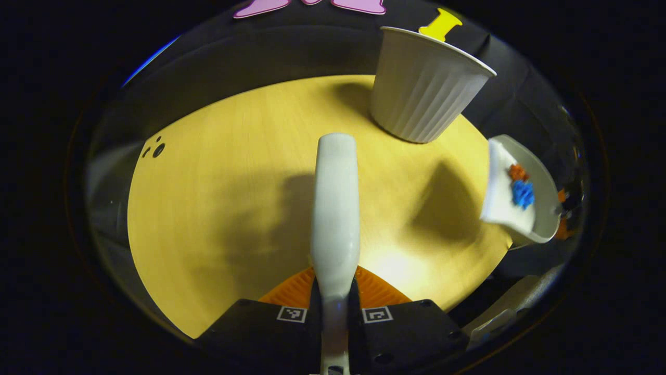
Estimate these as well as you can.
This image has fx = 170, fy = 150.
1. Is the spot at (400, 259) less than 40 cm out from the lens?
Yes.
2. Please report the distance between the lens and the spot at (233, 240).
Maybe 19.6 cm.
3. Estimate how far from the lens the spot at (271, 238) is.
The spot at (271, 238) sits about 20.6 cm away.
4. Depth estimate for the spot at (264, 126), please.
Close to 28.7 cm.
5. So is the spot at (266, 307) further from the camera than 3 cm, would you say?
Yes.
